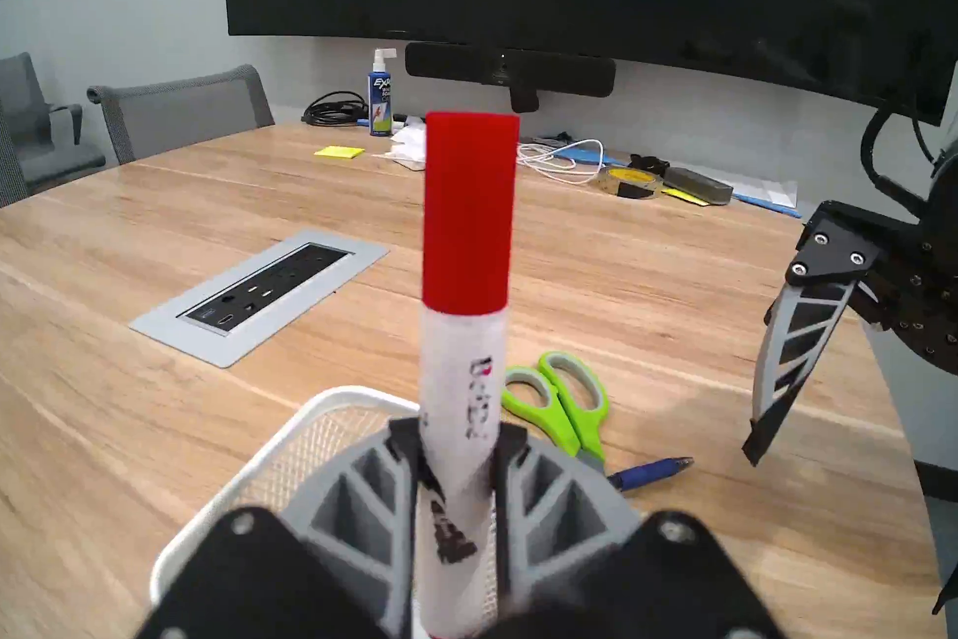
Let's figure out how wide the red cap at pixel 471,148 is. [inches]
0.6
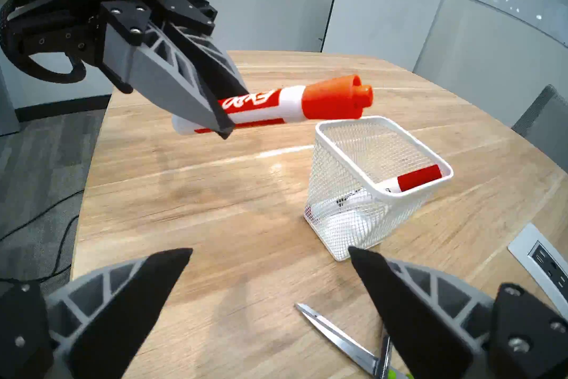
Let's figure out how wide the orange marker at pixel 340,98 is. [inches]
0.6
